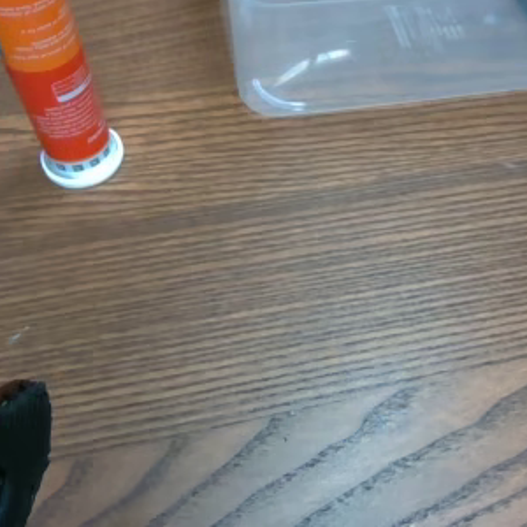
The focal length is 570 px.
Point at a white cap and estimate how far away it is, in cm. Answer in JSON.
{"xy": [74, 174], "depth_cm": 23.7}
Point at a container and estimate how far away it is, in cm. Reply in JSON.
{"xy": [382, 16], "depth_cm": 23.0}
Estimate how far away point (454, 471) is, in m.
0.185
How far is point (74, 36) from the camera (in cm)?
19.7
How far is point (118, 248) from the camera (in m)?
0.227
